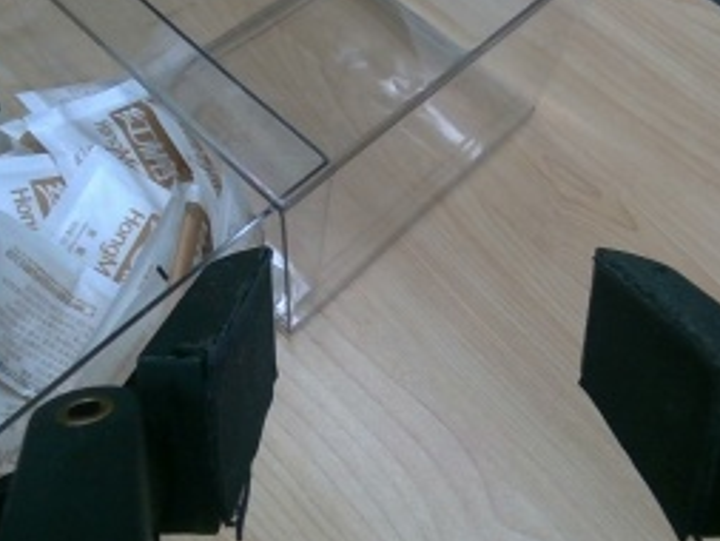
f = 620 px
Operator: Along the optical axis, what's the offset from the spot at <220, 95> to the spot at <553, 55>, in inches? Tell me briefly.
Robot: by 3.7 inches
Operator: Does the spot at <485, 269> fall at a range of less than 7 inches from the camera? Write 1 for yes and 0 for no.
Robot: 0
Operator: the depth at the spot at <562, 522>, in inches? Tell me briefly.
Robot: Maybe 9.9 inches.
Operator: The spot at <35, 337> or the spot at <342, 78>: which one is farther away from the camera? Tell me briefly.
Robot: The spot at <342, 78> sits farther back.
